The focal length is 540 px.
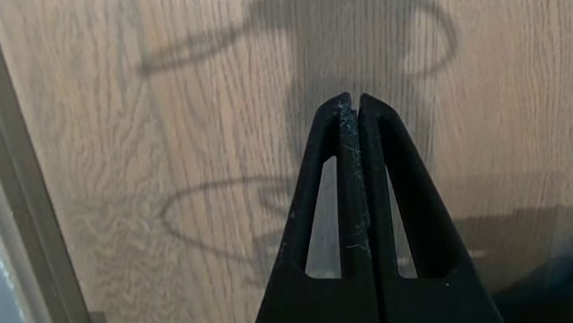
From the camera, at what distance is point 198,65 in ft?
1.54

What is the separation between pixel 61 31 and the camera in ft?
1.49

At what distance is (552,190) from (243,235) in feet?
1.02

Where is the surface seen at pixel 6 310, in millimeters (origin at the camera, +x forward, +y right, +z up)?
(489, -246, -130)

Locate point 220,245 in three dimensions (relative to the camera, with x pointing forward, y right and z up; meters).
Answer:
(0.560, -0.067, -0.086)

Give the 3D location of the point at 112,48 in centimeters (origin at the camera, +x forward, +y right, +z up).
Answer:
(46.1, -14.7, 9.6)

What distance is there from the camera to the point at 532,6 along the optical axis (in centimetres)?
43.7

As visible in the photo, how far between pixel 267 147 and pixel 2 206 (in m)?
0.23

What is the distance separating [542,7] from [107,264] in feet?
1.58

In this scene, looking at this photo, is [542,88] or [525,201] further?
[525,201]

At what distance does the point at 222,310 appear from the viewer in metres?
0.60

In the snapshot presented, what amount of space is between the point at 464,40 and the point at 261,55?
174 millimetres

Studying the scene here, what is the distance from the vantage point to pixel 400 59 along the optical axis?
1.517ft

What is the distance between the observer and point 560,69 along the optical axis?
1.517 ft

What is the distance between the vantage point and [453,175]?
0.52m

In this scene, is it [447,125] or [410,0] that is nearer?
[410,0]

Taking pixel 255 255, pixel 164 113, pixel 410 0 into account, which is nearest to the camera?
pixel 410 0

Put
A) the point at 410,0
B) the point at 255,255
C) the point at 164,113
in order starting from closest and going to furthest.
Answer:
the point at 410,0, the point at 164,113, the point at 255,255

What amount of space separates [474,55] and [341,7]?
0.12 metres

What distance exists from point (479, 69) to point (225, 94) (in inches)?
8.84

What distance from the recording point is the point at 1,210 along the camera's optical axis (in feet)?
1.53

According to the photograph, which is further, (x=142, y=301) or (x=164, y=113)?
(x=142, y=301)

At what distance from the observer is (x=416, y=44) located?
0.46m
